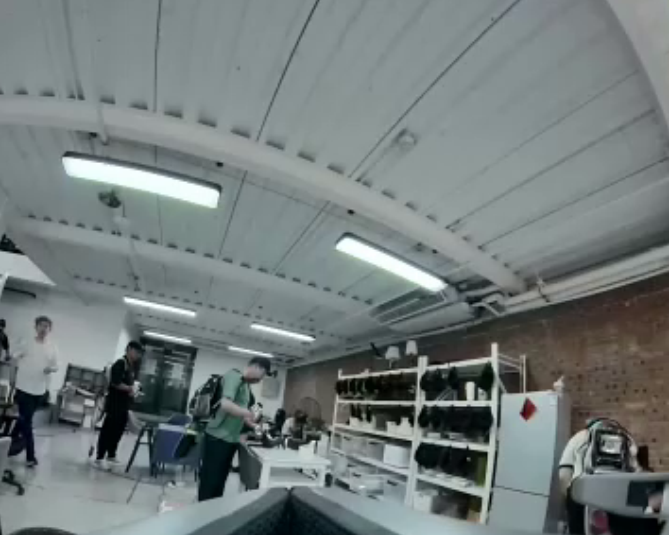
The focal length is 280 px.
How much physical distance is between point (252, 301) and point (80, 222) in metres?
2.74

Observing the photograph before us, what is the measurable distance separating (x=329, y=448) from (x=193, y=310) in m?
3.40

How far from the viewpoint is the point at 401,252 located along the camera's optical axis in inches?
121.53

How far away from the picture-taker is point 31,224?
2.40 m

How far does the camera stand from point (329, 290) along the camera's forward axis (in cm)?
410.6

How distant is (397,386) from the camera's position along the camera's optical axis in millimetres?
3643

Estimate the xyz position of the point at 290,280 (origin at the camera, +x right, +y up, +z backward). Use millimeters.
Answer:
(-595, -168, -3859)

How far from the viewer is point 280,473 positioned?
2.05m

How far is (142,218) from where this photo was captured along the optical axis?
2.71 metres

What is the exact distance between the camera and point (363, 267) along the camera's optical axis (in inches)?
135.36

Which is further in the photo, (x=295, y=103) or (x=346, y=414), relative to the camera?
(x=346, y=414)

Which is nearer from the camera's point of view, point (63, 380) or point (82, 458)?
point (82, 458)

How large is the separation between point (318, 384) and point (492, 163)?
15.637 ft

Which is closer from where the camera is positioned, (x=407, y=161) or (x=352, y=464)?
(x=407, y=161)

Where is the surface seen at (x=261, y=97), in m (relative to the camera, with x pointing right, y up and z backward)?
(-0.404, 1.061, -1.684)

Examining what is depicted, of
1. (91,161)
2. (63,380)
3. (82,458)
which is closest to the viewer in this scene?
(91,161)

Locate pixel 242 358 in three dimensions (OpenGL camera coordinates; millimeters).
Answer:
(-1726, -1679, -4994)

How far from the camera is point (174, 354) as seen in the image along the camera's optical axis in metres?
4.62

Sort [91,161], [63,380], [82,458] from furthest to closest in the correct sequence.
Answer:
[63,380] → [82,458] → [91,161]

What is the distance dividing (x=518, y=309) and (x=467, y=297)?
586mm

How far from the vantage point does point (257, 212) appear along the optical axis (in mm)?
2684

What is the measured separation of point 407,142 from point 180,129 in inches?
57.35

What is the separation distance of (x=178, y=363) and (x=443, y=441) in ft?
15.09
